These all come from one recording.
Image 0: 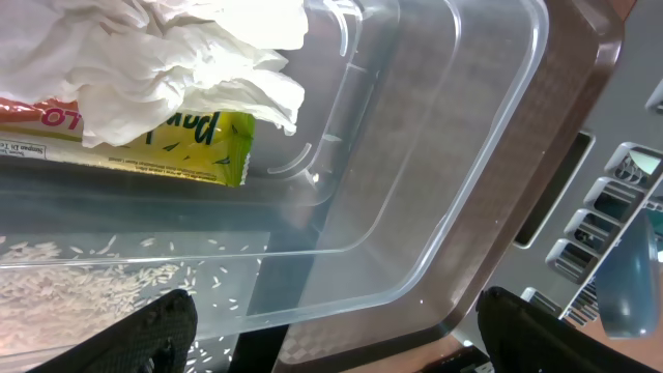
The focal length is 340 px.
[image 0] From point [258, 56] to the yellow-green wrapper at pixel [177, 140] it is five centimetres.
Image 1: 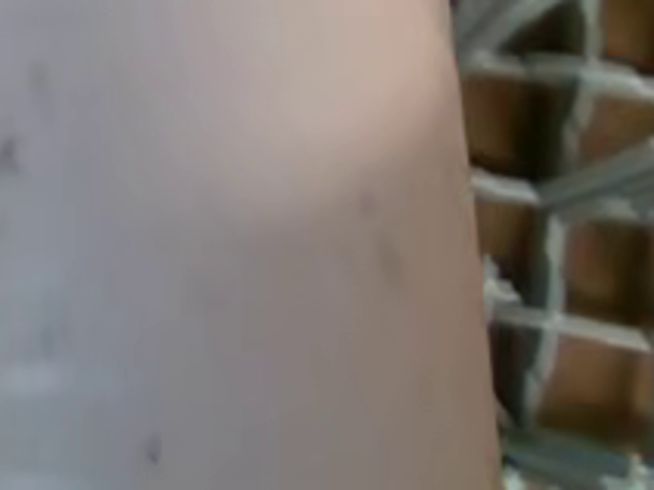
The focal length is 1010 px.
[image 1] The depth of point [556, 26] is thirty-three centimetres.
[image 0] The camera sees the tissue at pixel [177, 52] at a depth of twelve centimetres.
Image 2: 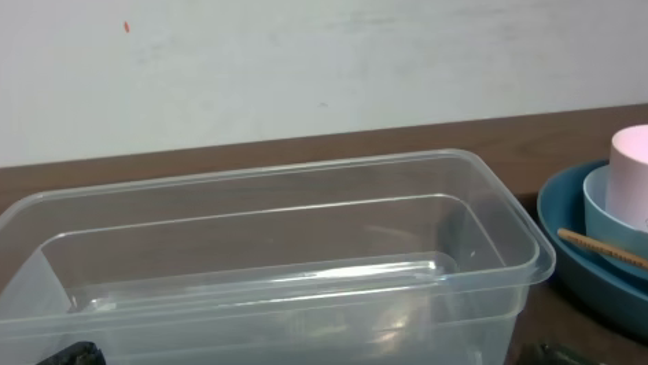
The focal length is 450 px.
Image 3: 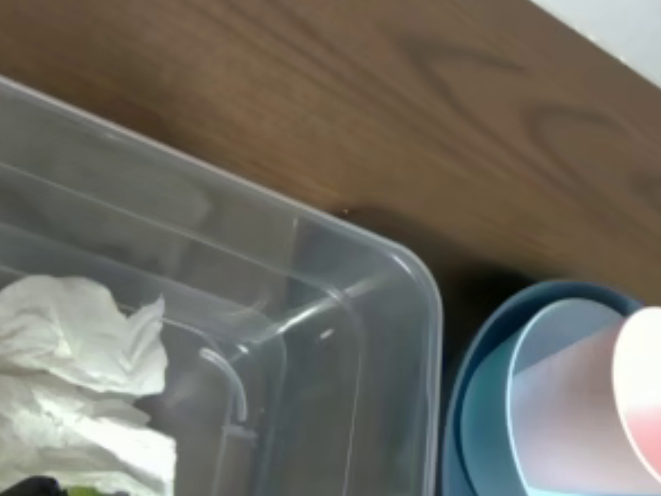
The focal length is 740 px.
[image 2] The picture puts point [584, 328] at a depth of twenty-nine centimetres.
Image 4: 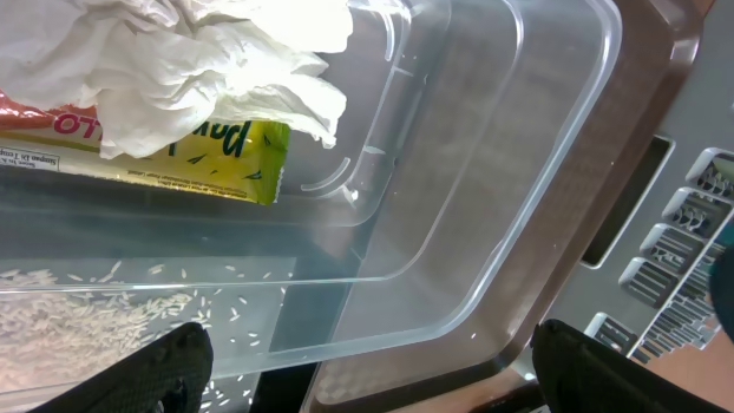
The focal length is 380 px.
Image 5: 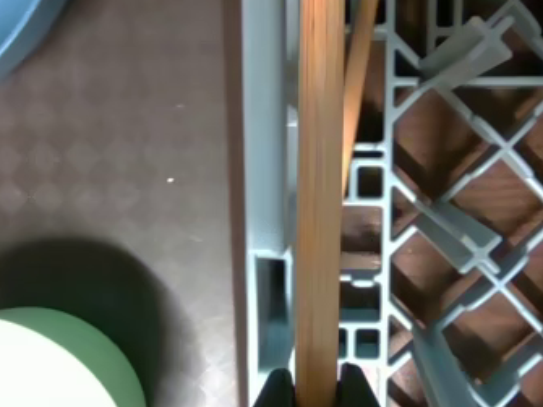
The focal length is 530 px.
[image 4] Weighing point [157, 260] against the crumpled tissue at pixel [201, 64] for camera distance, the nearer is the crumpled tissue at pixel [201, 64].
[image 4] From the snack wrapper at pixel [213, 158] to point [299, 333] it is sixteen centimetres.
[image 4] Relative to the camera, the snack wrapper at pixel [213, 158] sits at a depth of fifteen centimetres.
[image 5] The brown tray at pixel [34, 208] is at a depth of twenty-four centimetres.
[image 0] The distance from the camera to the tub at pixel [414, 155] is twenty-seven centimetres.
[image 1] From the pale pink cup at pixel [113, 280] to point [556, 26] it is twenty-eight centimetres.
